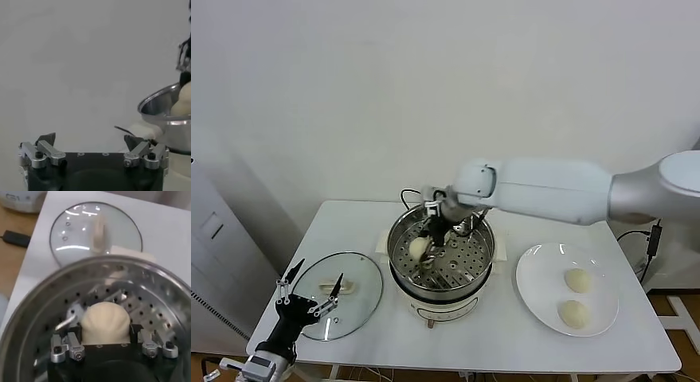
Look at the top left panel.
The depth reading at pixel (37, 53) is 26.1 in.
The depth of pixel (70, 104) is 27.4 in.
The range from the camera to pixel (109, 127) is 28.8 in.
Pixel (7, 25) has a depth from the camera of 25.3 in.
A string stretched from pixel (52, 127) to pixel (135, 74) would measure 16.1 in.
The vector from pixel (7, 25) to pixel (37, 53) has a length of 6.2 in.
